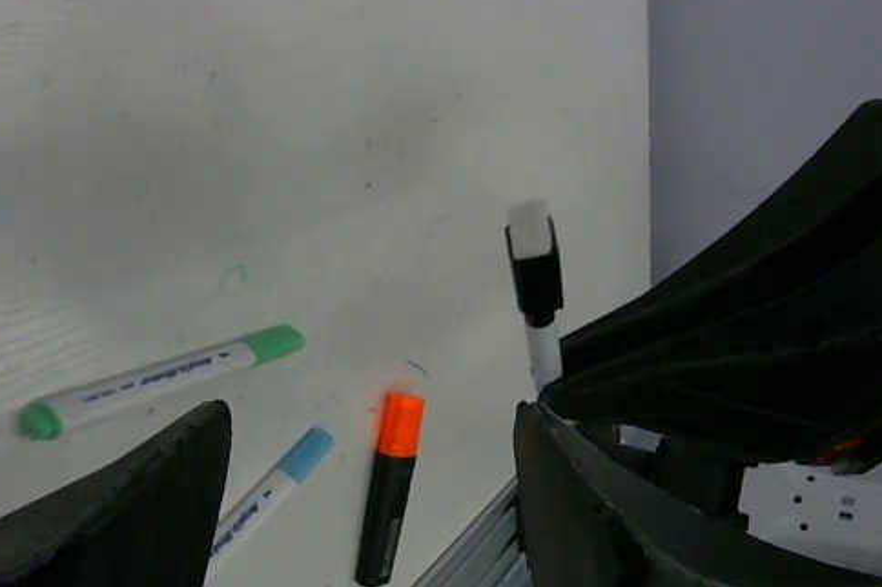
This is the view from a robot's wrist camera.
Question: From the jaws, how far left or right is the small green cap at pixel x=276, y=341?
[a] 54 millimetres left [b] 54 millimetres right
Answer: a

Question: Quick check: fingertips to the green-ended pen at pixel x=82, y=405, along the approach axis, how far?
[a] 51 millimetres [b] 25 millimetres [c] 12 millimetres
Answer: a

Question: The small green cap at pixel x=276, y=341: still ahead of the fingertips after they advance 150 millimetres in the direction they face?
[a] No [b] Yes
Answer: a

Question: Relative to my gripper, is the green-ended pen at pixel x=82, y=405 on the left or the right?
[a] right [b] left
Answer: b

